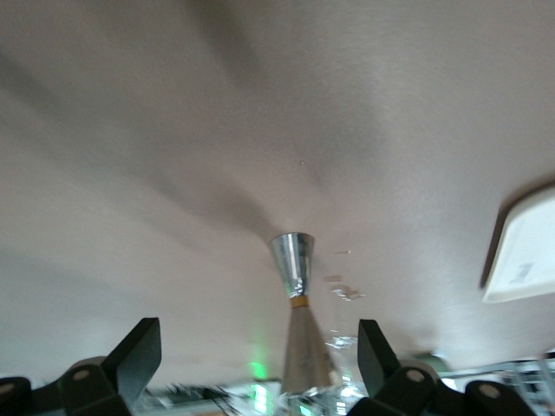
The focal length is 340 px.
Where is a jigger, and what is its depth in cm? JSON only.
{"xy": [295, 287], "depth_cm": 26.9}
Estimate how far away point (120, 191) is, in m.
0.206
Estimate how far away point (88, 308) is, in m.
0.380
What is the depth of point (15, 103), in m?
0.146
